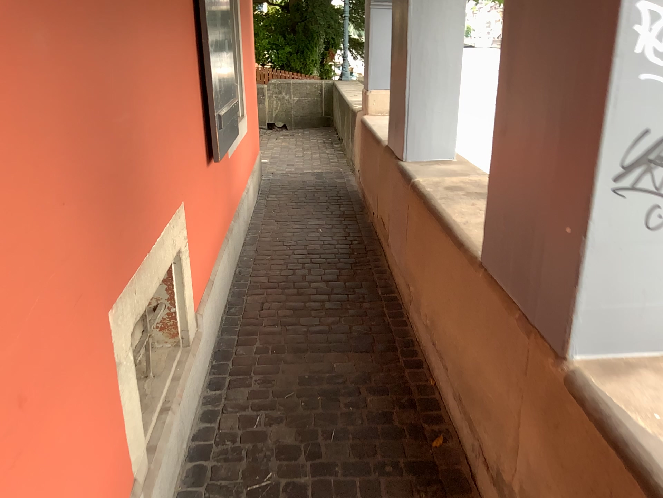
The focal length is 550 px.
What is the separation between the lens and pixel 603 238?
1156mm

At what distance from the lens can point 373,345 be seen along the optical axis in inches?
105

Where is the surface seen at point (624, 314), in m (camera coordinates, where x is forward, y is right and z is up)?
(1.23, 0.67, -0.14)

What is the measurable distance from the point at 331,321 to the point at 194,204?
0.97 m

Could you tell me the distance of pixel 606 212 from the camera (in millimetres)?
1133

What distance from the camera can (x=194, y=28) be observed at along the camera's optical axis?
8.08 ft

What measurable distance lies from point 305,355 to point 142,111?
4.56ft

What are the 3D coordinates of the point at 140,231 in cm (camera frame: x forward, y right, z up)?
(157, -53, 5)

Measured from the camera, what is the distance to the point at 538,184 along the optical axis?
4.27 feet

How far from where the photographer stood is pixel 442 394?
7.39ft

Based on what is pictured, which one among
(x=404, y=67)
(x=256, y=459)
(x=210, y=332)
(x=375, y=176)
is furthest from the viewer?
(x=375, y=176)

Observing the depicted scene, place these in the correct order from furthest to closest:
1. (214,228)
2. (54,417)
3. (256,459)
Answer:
(214,228) > (256,459) > (54,417)

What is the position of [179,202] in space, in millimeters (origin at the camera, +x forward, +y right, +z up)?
(2090, -558, 178)

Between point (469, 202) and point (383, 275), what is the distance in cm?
119

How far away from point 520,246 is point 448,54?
6.36 ft

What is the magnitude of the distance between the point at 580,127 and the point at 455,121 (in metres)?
2.20

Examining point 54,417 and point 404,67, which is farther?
point 404,67

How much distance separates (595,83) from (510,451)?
0.99 meters

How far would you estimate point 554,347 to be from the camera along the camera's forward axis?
127 centimetres

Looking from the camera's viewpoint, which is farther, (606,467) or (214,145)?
(214,145)

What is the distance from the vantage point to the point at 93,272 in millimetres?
1196

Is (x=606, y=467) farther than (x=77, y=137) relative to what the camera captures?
No

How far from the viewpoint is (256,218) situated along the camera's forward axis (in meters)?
4.60
